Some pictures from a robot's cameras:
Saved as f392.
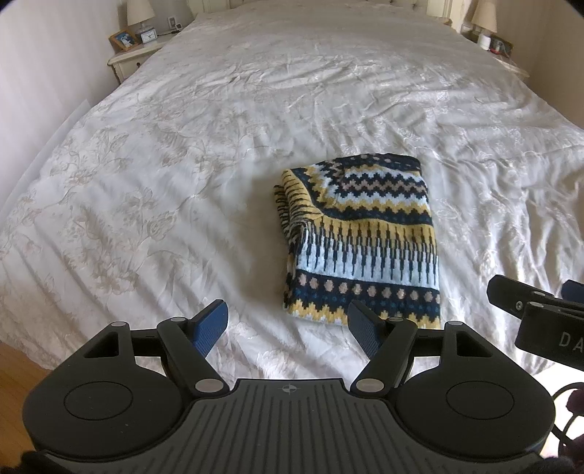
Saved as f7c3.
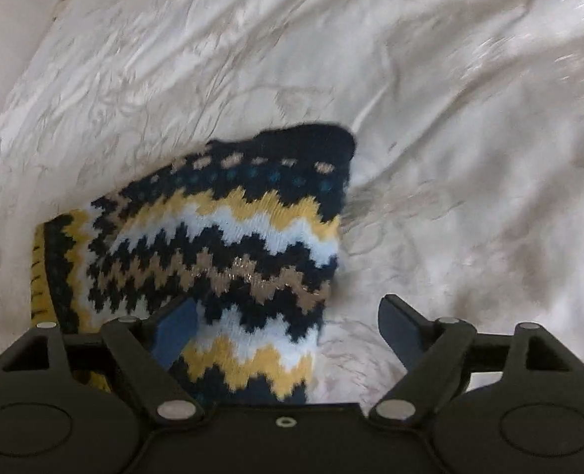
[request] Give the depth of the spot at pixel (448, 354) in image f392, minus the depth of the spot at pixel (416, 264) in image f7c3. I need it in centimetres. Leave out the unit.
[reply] -9.8
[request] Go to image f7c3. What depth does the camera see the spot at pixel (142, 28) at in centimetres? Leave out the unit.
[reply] 39.2
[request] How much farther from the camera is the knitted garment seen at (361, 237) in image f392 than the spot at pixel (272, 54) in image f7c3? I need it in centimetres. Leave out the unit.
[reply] 6.2
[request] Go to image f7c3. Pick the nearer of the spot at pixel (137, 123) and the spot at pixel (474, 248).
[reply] spot at pixel (474, 248)
